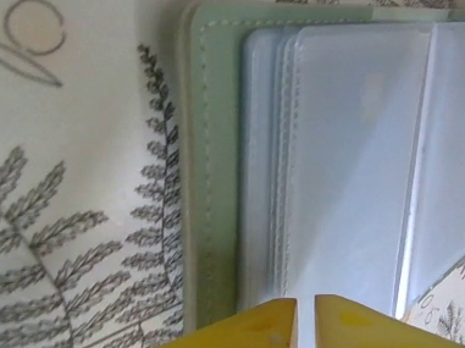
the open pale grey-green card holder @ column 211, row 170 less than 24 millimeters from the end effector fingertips no
